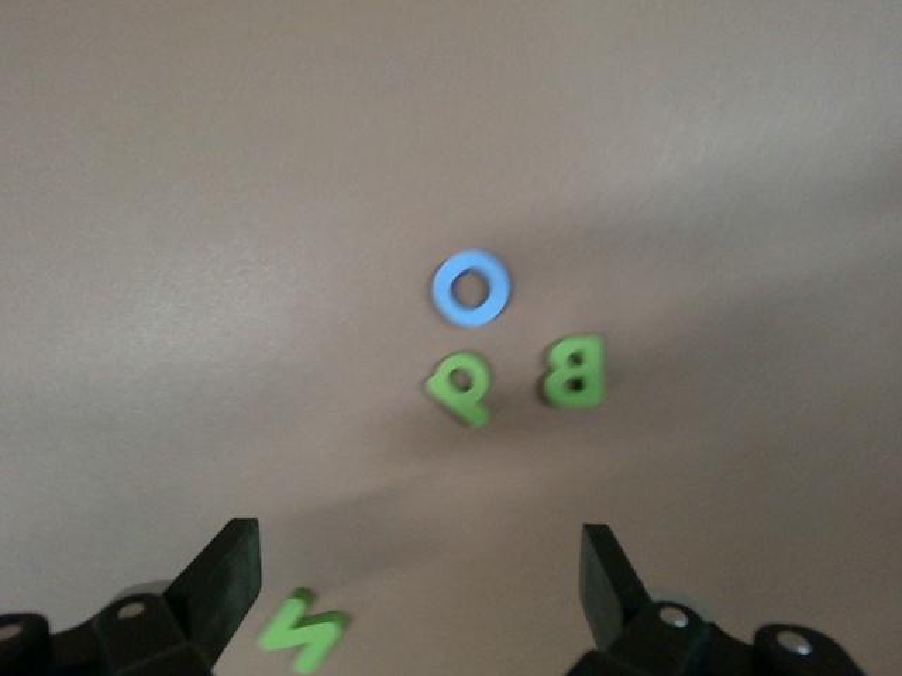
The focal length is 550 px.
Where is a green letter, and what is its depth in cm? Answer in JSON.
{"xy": [461, 400], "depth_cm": 25.5}
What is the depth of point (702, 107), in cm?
24.9
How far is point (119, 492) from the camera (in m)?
0.262
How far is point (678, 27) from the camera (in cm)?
24.5
